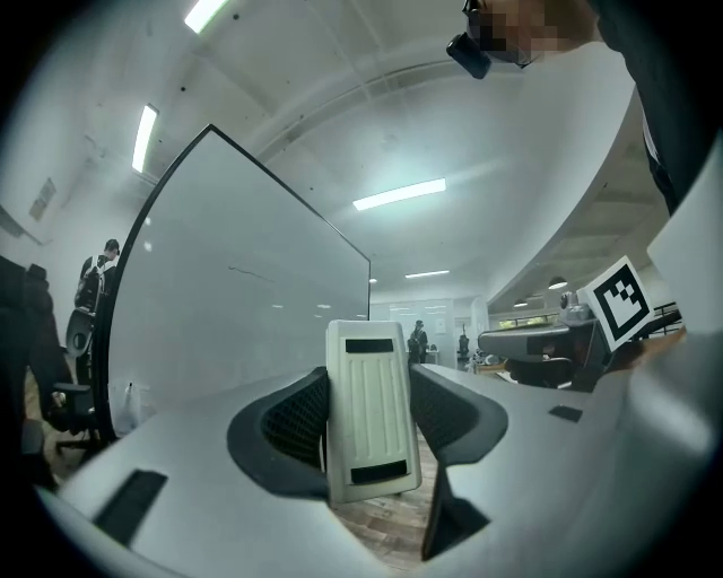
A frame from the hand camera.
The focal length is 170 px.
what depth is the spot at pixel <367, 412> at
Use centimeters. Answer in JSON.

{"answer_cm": 8.0}

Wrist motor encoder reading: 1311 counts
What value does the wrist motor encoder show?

1311 counts

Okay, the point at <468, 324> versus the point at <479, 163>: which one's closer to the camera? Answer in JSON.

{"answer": "point at <479, 163>"}

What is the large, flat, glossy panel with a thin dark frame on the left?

a whiteboard

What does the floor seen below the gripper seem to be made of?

wood or wood-look planks

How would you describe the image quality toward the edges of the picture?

The edges are strongly curved by a fisheye lens and fade to black in the corners.

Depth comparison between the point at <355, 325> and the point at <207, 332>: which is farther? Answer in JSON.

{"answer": "point at <207, 332>"}

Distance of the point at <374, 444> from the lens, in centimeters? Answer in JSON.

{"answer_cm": 7.3}

